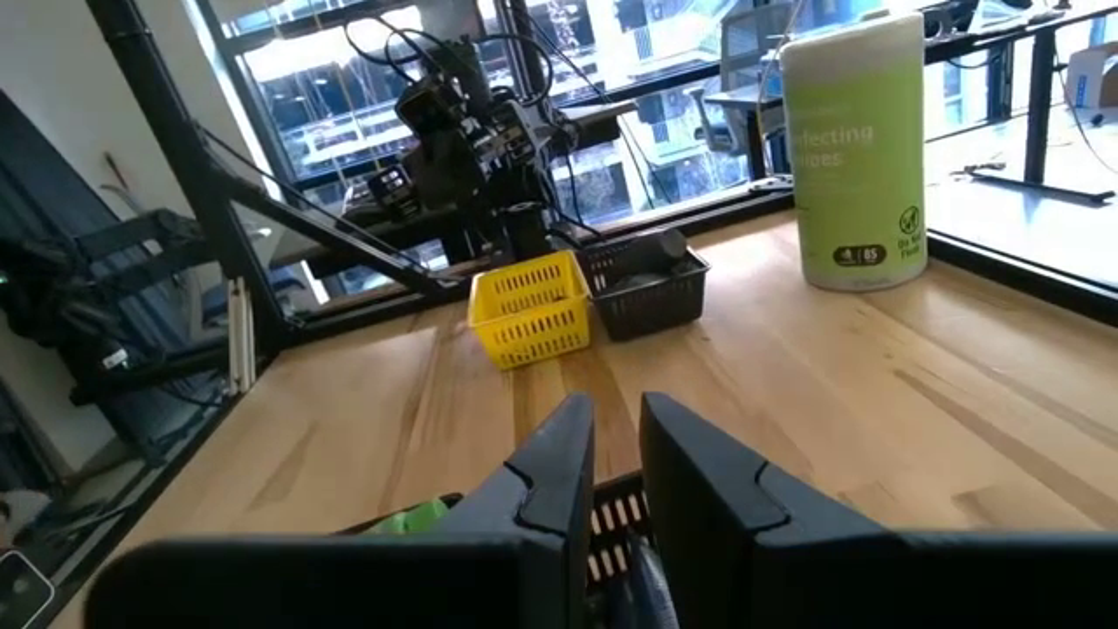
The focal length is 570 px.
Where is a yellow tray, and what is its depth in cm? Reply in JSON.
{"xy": [542, 278], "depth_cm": 62.8}
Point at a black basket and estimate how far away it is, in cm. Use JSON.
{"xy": [657, 306], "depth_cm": 51.2}
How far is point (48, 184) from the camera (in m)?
2.648
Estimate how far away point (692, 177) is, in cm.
360.6
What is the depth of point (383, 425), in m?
0.497
